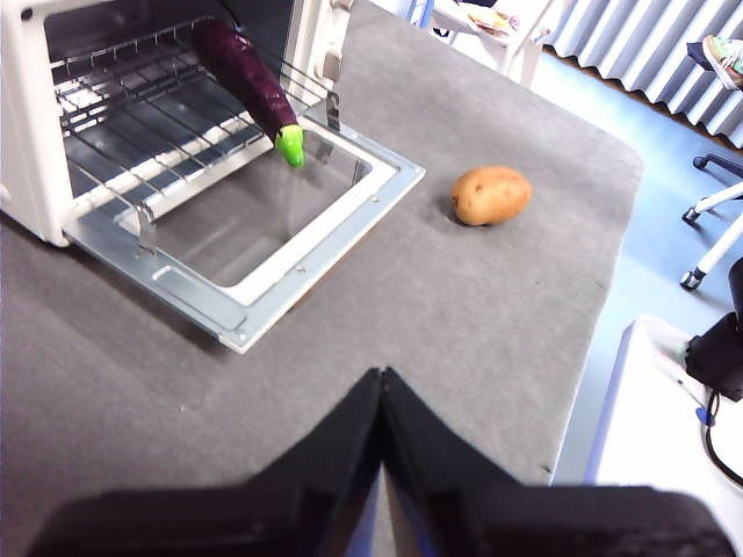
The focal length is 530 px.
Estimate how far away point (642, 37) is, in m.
2.820
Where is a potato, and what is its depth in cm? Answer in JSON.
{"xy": [489, 194], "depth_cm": 54.9}
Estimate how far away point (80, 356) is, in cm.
36.1
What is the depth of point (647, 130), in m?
2.777
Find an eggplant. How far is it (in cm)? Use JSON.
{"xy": [225, 51], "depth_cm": 45.4}
